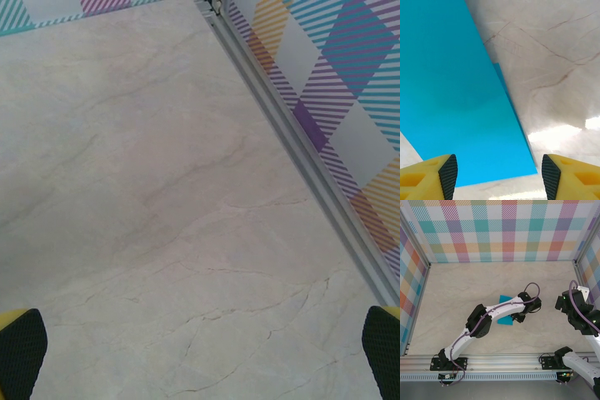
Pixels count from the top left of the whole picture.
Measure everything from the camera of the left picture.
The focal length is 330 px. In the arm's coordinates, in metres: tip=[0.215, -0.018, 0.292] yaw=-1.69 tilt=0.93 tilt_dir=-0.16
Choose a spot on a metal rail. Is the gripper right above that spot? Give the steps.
Metal rail: at (302, 150)
Spot straight below the gripper: (187, 355)
Offset right in the image ~ 0.171 m
Offset up in the image ~ 0.280 m
Image right, in the arm's axes = (cos(yaw), sin(yaw)) = (cos(-1.69), sin(-1.69)) = (-0.119, -0.993)
Image up, in the arm's axes = (-sin(yaw), cos(yaw)) = (0.993, -0.119)
Move = offset right * image right + offset up * image up = 0.171 * (-0.119, -0.993) + 0.280 * (0.993, -0.119) = (0.258, -0.203) m
Target = tip + move = (0.215, -0.018) + (0.258, -0.203) = (0.473, -0.221) m
Length of the move = sqrt(0.258**2 + (-0.203)**2) = 0.328 m
Lined up (within 0.02 m)? 0.328 >= 0.02, so no
